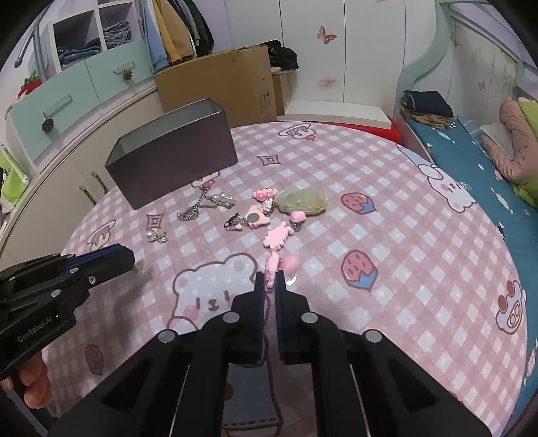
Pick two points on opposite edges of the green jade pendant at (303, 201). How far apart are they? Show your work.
Physical size ≈ 4.5 cm
Endpoints: (274, 201), (327, 201)
Apparent size = 327 − 274 = 53 px
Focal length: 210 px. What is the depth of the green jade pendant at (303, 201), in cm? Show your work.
Distance = focal length × physical size / apparent size = 210 × 4.5 / 53 = 17.8 cm
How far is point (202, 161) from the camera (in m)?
0.21
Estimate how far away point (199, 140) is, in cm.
19.7
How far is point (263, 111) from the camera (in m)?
0.80
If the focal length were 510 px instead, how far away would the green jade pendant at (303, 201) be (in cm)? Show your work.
Distance = focal length × physical size / apparent size = 510 × 4.5 / 53 = 43.3 cm
